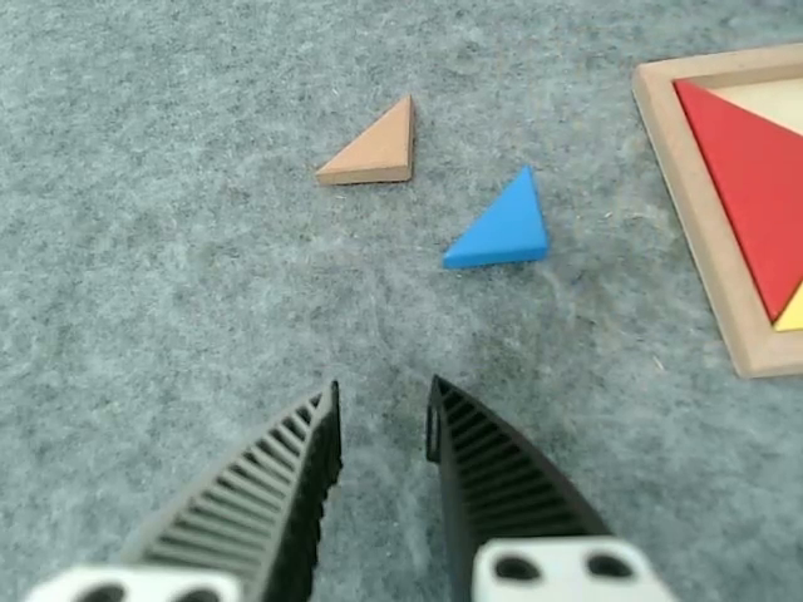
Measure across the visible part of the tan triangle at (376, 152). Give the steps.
True size ≈ 2.3 cm
Opposite edges: (360, 134), (400, 181)
Size in the image = √((400 - 360)² + (181 - 134)²) = 62 px
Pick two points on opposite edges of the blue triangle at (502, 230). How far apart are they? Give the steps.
True size ≈ 2.3 cm
Opposite edges: (483, 213), (532, 259)
Size in the image = √((532 - 483)² + (259 - 213)²) = 67 px
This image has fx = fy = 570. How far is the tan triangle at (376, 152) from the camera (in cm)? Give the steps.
Depth = focal length · true size / size in the image = 570 · 2.3 / 62 = 21.1 cm
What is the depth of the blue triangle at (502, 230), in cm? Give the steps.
Depth = focal length · true size / size in the image = 570 · 2.3 / 67 = 19.6 cm
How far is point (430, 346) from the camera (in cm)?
18.0
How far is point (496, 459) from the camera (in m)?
0.104
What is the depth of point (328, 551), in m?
0.156
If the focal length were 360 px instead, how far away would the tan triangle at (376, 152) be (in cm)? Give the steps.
Depth = focal length · true size / size in the image = 360 · 2.3 / 62 = 13.4 cm
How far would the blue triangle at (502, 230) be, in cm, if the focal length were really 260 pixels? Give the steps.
Depth = focal length · true size / size in the image = 260 · 2.3 / 67 = 8.9 cm
